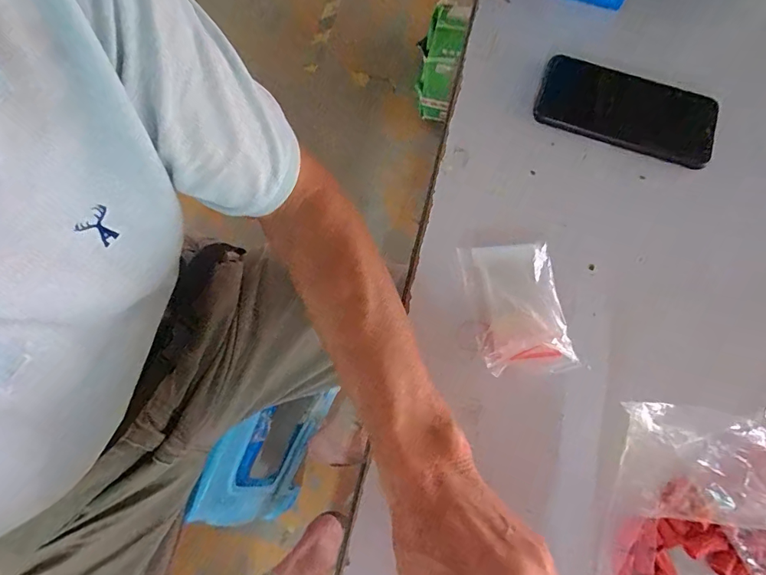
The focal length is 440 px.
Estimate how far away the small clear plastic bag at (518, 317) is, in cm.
33.9
